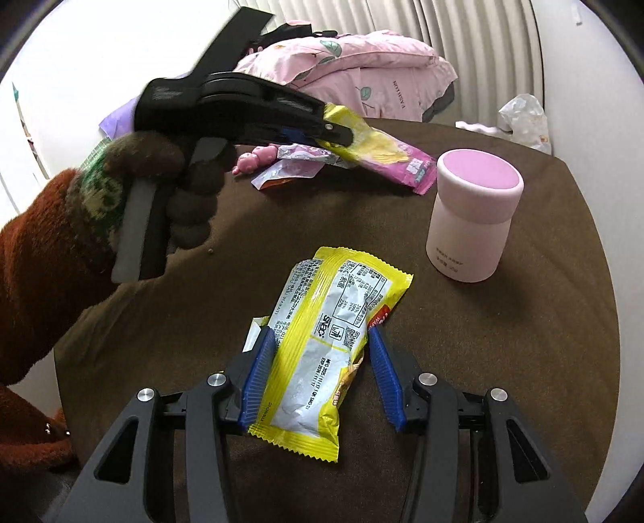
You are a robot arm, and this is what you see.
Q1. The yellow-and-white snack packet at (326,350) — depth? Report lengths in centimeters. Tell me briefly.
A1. Looks like 11.3cm.

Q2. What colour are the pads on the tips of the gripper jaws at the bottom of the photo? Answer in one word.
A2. Blue

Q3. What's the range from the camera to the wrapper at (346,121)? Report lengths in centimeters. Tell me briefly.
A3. Approximately 20.3cm.

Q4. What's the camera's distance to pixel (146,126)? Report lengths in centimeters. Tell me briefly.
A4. Roughly 9.6cm.

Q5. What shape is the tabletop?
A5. The tabletop has a rounded shape.

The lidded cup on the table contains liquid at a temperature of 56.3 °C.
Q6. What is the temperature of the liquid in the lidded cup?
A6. The liquid in the lidded cup is at 56.3 °C.

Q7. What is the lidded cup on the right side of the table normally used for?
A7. Holding drinks

